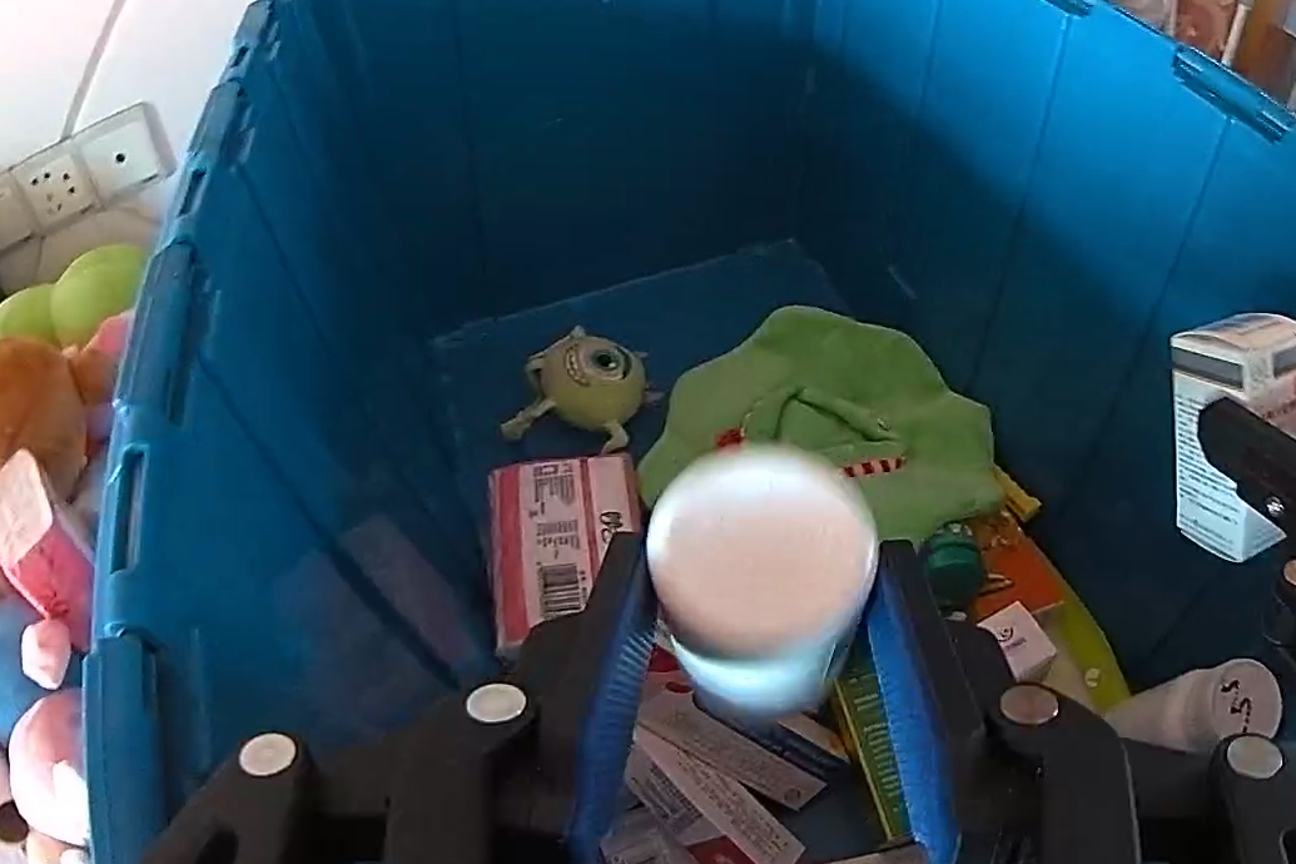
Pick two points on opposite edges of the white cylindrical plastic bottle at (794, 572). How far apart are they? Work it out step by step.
True size ≈ 3.2 cm
Endpoints: (662, 607), (877, 551)
Size in the image = √((877 − 662)² + (607 − 551)²) = 222 px
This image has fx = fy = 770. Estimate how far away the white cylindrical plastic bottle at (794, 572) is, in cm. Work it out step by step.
Distance from the camera = focal length × true size ÷ size in the image = 770 × 3.2 ÷ 222 = 11.1 cm
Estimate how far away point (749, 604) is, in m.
0.102
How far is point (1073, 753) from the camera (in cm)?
6.9
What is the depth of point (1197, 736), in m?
0.257
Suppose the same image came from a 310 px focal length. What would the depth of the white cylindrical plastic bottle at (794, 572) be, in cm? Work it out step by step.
Distance from the camera = focal length × true size ÷ size in the image = 310 × 3.2 ÷ 222 = 4.5 cm
